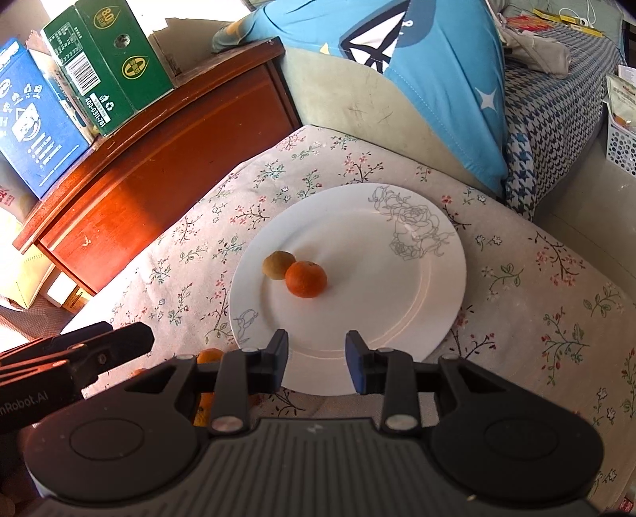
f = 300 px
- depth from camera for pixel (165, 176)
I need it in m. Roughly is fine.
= 0.37
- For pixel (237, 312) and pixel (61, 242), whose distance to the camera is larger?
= pixel (61, 242)
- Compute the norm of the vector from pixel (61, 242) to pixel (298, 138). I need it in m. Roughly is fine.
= 0.40
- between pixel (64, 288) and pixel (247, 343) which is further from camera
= pixel (64, 288)
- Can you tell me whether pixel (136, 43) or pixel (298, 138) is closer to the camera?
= pixel (136, 43)
